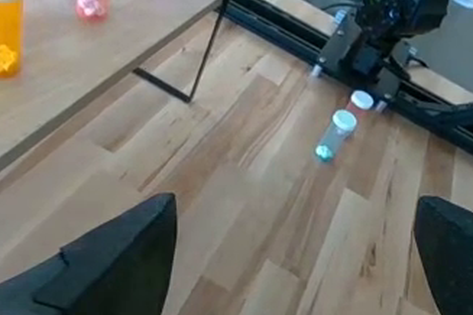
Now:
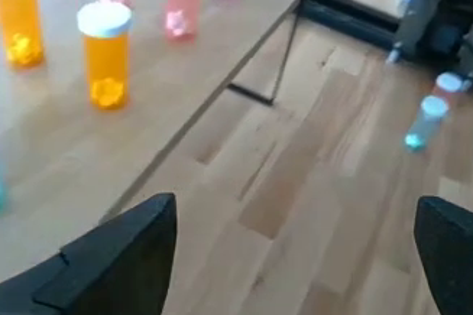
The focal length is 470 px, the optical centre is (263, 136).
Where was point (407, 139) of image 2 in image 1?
[317, 150]
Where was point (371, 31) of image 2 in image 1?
[299, 44]
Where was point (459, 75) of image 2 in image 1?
[372, 95]
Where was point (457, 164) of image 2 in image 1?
[361, 178]
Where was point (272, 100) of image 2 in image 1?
[190, 97]
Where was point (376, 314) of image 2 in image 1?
[261, 311]
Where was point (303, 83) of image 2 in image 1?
[224, 84]
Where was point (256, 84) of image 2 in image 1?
[176, 79]
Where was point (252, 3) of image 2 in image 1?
out of view
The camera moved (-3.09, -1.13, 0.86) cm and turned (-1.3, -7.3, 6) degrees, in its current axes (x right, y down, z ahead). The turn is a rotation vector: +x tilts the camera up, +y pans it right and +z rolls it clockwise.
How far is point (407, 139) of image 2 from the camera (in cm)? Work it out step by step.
Match in image 1: (317, 150)
Lens distortion: small
Without the rotation = (317, 150) rotated by (1.3, 7.3, -6) degrees = (379, 131)
Shift in x = 379 - 407 = -28 px
Pixels from centre = 379 - 263 = 116 px
Depth = (focal length × move right - pixels from centre × move ahead) / shift = (470 × (-3.09) - 116 × 0.86) / (-28) = (-1452.3 - 99.76) / (-28) = -1552.06 / (-28) = 55.4 cm
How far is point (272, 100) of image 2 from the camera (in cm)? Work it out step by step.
Match in image 1: (190, 97)
Lens distortion: small
Without the rotation = (190, 97) rotated by (1.3, 7.3, -6) degrees = (246, 91)
Shift in x = 246 - 272 = -26 px
Pixels from centre = 246 - 263 = -17 px
Depth = (focal length × move right - pixels from centre × move ahead) / shift = (470 × (-3.09) - (-17) × 0.86) / (-26) = (-1452.3 - (-14.62)) / (-26) = -1437.68 / (-26) = 55.3 cm
